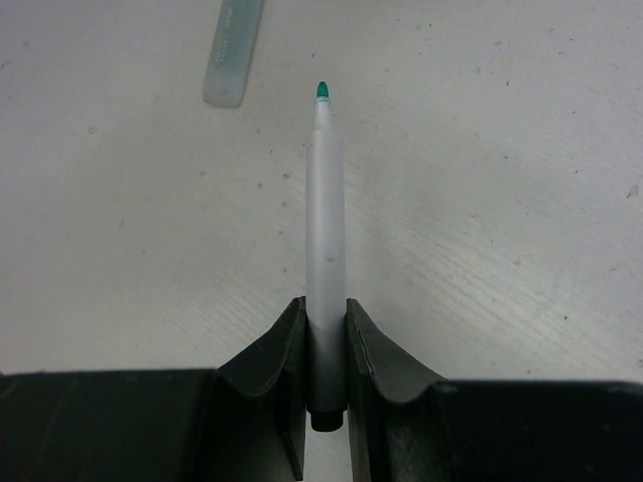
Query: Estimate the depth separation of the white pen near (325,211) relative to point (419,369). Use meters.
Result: 0.045
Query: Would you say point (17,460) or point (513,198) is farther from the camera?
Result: point (513,198)
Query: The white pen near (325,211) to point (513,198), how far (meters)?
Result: 0.112
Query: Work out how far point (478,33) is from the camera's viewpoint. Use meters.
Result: 0.212
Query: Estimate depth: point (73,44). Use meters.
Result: 0.263
